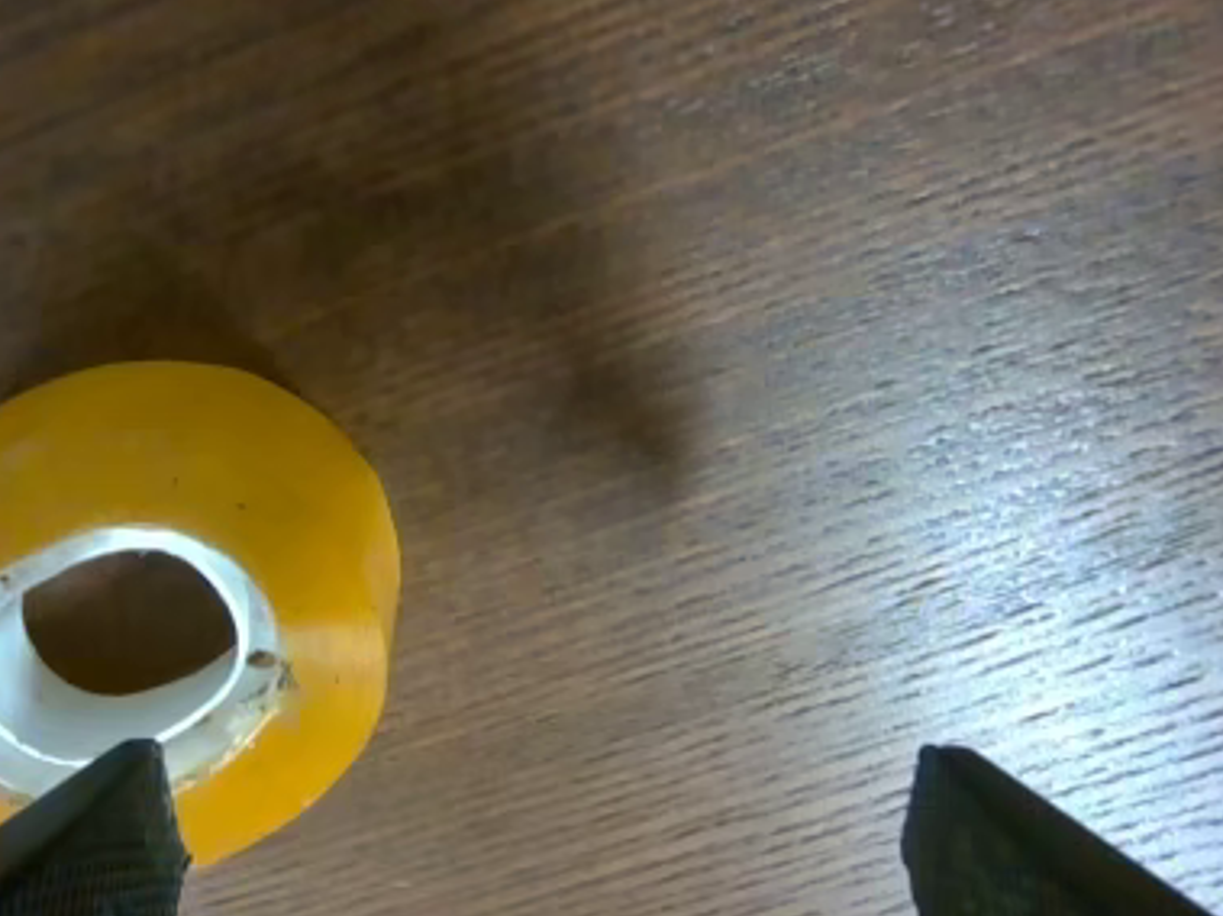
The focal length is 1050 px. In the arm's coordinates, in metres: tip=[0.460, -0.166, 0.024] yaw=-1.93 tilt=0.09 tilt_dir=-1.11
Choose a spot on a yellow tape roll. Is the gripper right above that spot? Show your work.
Yellow tape roll: at (175, 459)
Where the gripper would land: (532, 610)
Error right in the image ≈ -0.033 m
Error up in the image ≈ 0.028 m
Image right, in the arm's axes = (cos(yaw), sin(yaw)) = (cos(-1.93), sin(-1.93)) = (-0.352, -0.936)
Image up, in the arm's axes = (-sin(yaw), cos(yaw)) = (0.936, -0.352)
Move = error right × image right + error up × image up = -0.033 × (-0.352, -0.936) + 0.028 × (0.936, -0.352) = (0.038, 0.021) m
Target = tip + move = (0.460, -0.166) + (0.038, 0.021) = (0.498, -0.145) m
Length of the move = √(0.038² + 0.021²) = 0.043 m
Lined up (within 0.02 m)? 0.043 ≥ 0.02, so no
